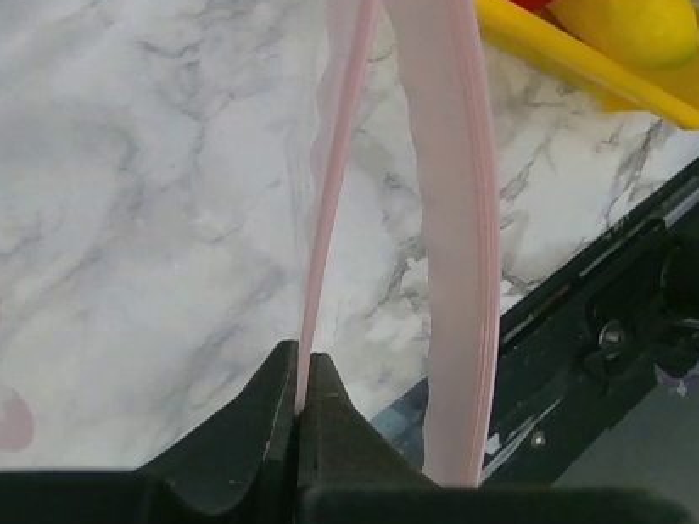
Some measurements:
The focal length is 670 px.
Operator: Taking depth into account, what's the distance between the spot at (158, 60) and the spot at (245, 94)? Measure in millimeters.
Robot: 45 mm.
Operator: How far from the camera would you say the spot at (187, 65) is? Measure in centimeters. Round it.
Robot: 32 cm.
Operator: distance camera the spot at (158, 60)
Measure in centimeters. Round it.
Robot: 31 cm.
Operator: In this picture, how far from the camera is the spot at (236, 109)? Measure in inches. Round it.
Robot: 13 in.
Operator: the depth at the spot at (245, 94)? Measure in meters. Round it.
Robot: 0.33 m.
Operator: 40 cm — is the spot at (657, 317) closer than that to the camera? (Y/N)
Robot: N.
